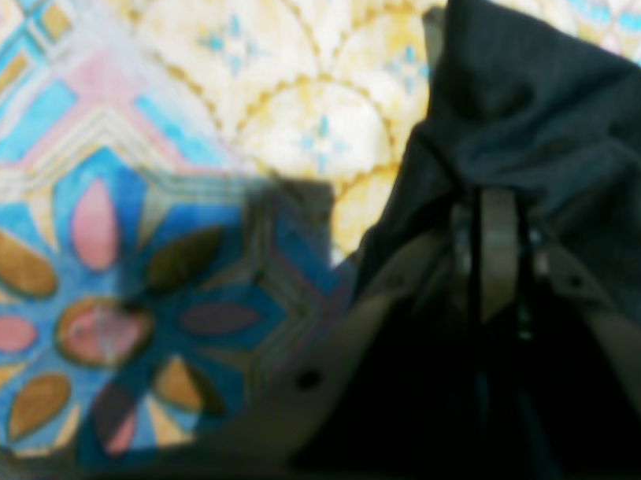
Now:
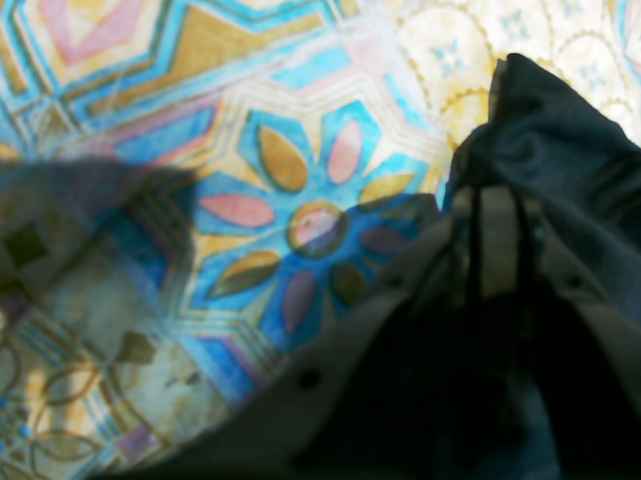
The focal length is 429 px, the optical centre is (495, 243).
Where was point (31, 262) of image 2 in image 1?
out of view
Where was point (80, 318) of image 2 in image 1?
out of view
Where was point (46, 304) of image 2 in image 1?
out of view
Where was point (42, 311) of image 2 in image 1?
out of view
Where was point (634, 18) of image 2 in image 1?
out of view
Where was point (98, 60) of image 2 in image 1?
out of view
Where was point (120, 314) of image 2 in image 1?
out of view
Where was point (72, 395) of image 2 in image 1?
out of view
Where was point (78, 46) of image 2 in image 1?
out of view
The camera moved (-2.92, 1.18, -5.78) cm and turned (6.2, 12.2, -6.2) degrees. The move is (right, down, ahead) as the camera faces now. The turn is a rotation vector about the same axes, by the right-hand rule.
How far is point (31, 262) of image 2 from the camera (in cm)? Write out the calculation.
In image 1: out of view, so can't triangulate
Depth by eye ≈ 9.3 cm
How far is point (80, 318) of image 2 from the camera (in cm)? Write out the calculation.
In image 1: out of view, so can't triangulate
Depth by eye ≈ 9.9 cm
